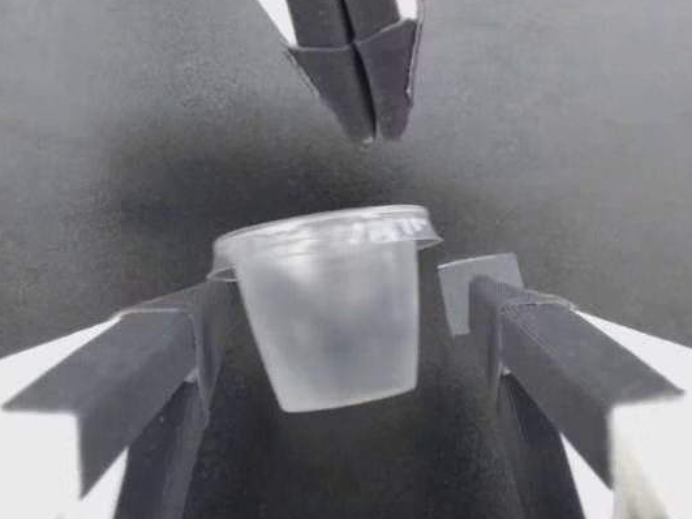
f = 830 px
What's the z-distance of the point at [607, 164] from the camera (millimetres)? 199 millimeters.
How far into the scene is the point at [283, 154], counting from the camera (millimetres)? 199 millimeters.
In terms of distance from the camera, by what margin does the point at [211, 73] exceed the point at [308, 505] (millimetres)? 39 millimeters.
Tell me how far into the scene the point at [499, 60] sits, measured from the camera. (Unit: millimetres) 210 millimeters.
